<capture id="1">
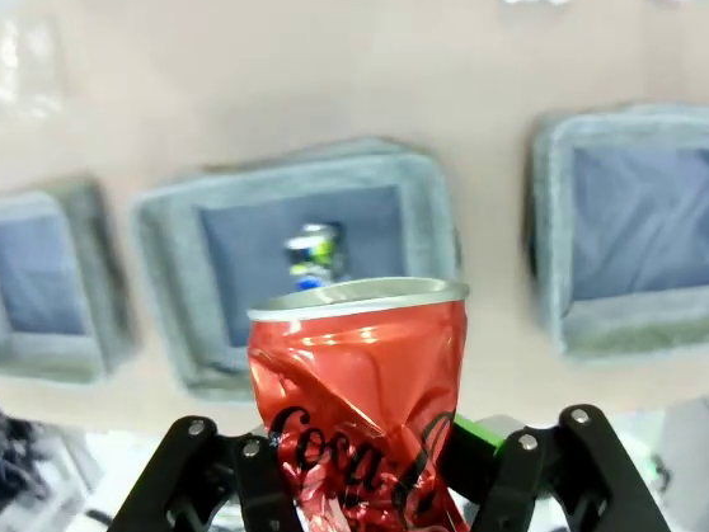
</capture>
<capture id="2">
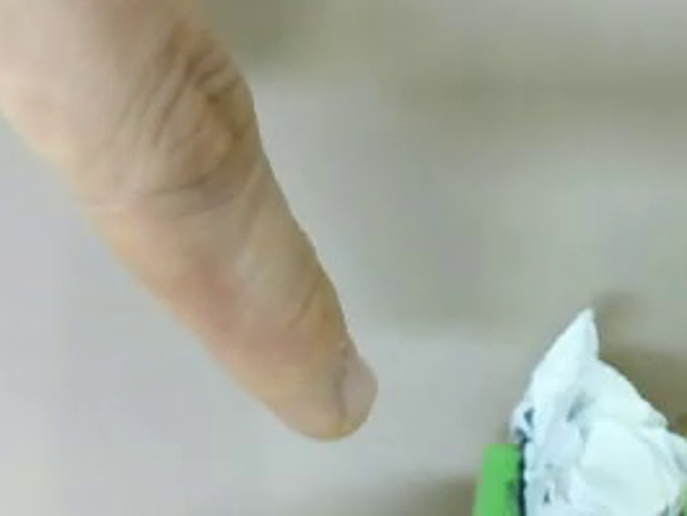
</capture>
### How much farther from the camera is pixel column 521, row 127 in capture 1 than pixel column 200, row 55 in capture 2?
12.2 inches

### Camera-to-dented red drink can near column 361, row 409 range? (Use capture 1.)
3.9 inches

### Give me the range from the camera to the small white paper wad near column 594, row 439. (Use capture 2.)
5.0 inches

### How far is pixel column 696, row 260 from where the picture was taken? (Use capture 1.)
16.4 inches

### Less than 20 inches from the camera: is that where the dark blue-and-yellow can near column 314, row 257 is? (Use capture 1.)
Yes

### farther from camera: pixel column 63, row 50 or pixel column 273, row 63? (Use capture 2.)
Pixel column 273, row 63

